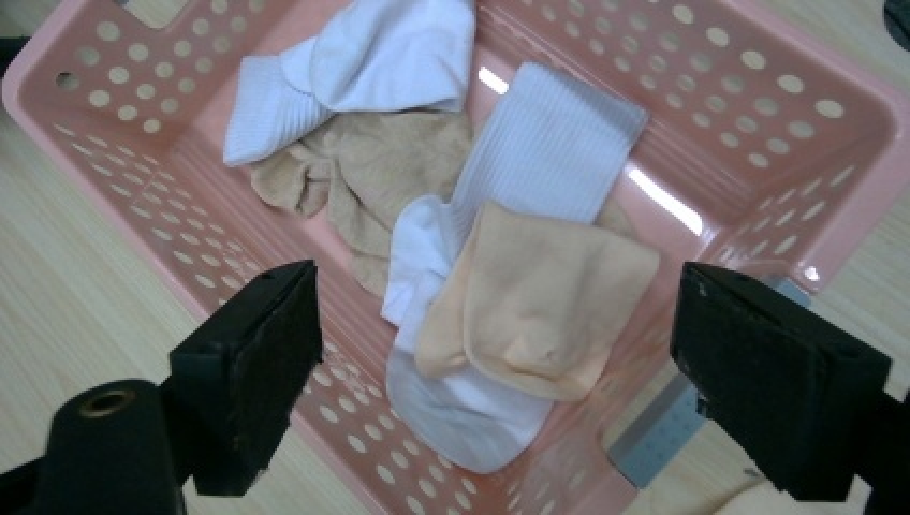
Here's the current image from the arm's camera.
Prompt: If someone accidentally deleted half the image and the part of the pink basket at (762, 181) survived, which half went, left or right?
Options: right | left
Response: left

Prompt: If the robot shifts sideways to the camera's right, does it go away from or toward the pink basket at (762, 181)?
Options: away from | toward
Response: toward

